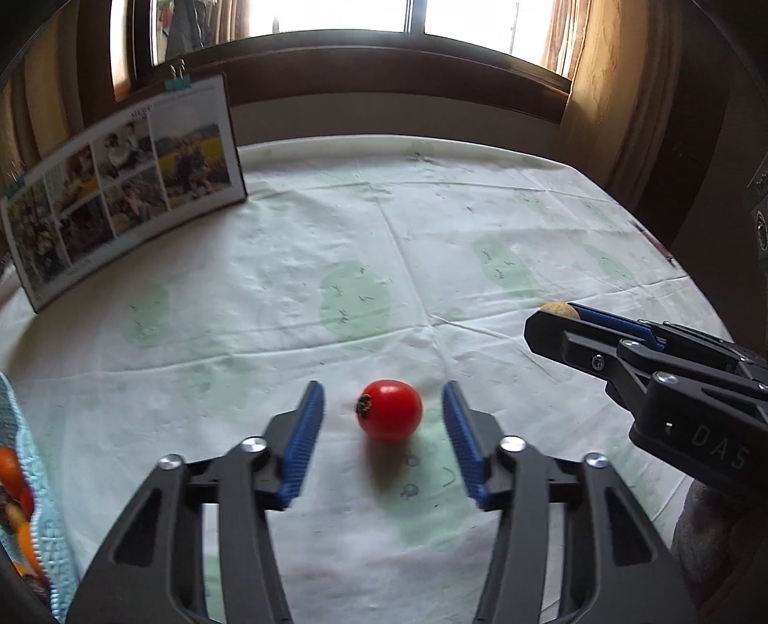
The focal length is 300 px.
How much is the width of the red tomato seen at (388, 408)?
1.1 in
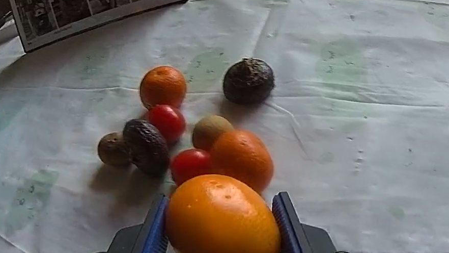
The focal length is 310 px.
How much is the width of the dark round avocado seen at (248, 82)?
1.5 in
